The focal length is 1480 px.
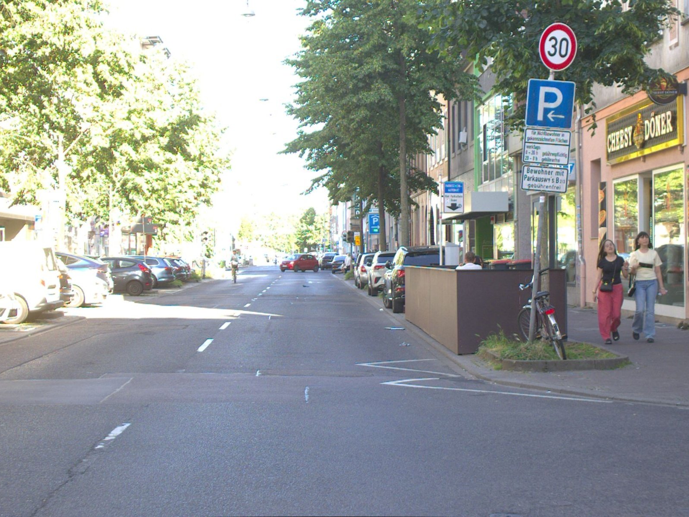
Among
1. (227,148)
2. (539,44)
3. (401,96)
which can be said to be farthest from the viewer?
(227,148)

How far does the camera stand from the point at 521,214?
149 ft

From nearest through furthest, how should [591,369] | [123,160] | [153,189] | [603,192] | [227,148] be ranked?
[591,369]
[603,192]
[123,160]
[153,189]
[227,148]

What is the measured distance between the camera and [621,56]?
62.7ft

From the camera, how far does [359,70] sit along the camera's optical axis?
4642 cm

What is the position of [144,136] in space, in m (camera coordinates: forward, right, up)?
(48.39, -6.57, 3.98)

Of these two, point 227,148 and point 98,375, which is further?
point 227,148

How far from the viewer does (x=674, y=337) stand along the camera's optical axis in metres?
25.0

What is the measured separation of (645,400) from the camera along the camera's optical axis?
15935 millimetres

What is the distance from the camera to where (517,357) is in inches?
747

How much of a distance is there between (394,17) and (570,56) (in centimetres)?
2628

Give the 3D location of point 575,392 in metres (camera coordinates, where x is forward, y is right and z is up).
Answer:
(16.55, 2.59, -1.49)

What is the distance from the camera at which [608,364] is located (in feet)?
63.9

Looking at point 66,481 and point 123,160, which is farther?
point 123,160

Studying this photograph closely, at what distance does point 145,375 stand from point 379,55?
2768 centimetres

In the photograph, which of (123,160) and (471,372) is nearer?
(471,372)

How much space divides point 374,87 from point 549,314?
87.8ft

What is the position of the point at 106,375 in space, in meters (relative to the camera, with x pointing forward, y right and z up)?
(19.38, -3.13, -1.52)

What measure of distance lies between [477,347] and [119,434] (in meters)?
9.89

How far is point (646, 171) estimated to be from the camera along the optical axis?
96.6ft

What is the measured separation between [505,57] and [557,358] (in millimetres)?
5114

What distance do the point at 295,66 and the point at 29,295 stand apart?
60.1ft

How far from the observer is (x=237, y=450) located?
11859 millimetres
